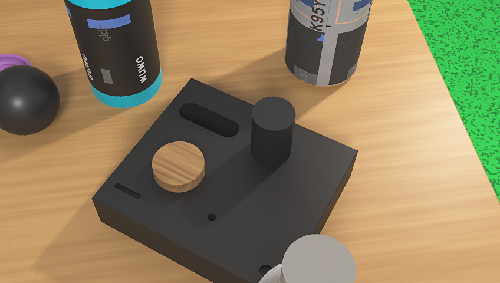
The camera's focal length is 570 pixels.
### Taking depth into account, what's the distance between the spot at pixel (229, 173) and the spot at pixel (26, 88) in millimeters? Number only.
167

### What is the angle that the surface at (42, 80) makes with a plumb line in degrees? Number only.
42

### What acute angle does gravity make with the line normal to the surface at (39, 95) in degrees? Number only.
51

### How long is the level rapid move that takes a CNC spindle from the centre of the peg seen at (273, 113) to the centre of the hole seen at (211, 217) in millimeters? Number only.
70

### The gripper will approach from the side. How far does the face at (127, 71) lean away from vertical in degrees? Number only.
0

